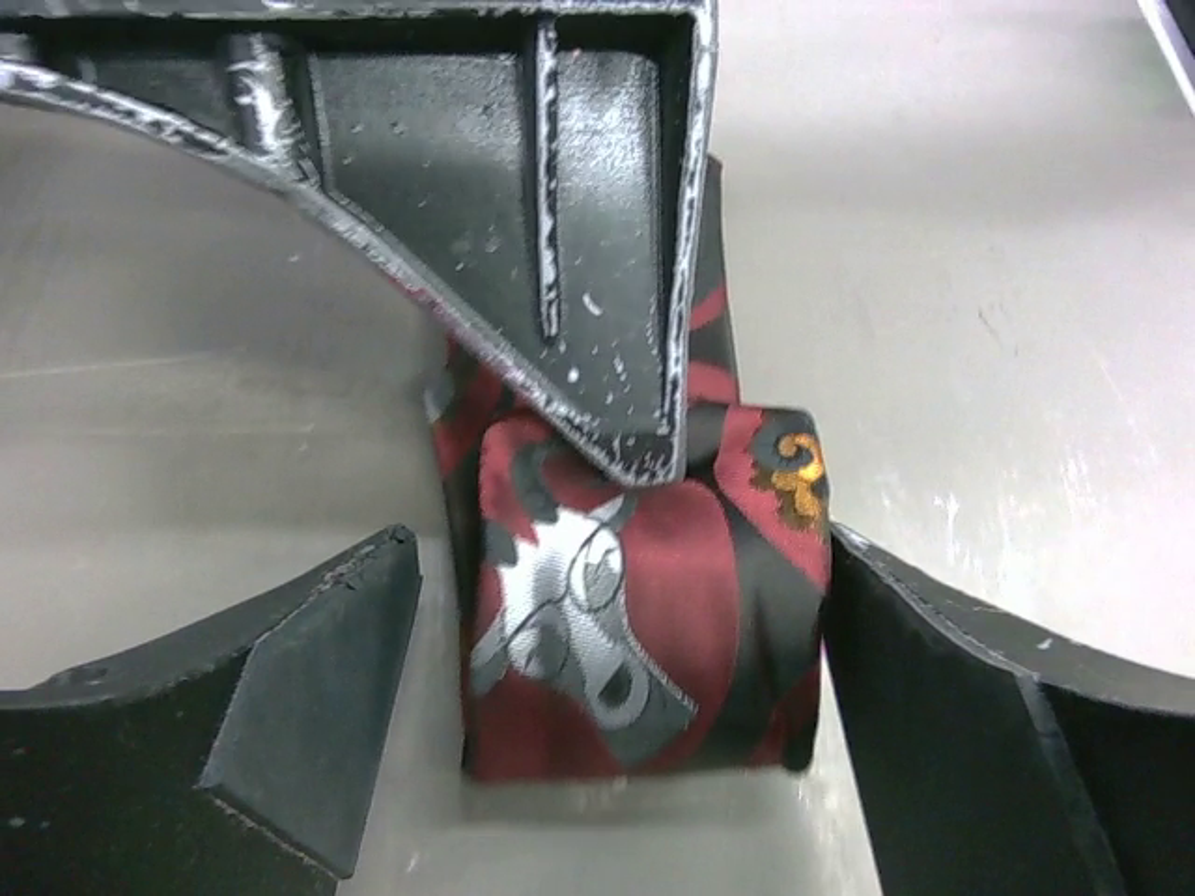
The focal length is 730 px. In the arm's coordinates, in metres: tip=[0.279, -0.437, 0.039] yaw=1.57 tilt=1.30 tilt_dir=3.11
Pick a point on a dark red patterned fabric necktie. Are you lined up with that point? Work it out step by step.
Dark red patterned fabric necktie: pixel (641, 624)
Spot straight below the gripper: (611, 543)
Error right in the picture ~ 0.003 m
Error up in the picture ~ -0.022 m
Picture right, in the arm's axes = (cos(yaw), sin(yaw)) = (cos(1.57), sin(1.57)) = (0.001, 1.000)
Picture up, in the arm's axes = (-sin(yaw), cos(yaw)) = (-1.000, 0.001)
Move = error right * picture right + error up * picture up = 0.003 * (0.001, 1.000) + (-0.022) * (-1.000, 0.001) = (0.022, 0.003) m
Goal = tip + move = (0.279, -0.437) + (0.022, 0.003) = (0.301, -0.434) m
Distance to move = sqrt(0.022**2 + 0.003**2) = 0.022 m
Lined up (within 0.02 m)? 0.022 >= 0.02, so no
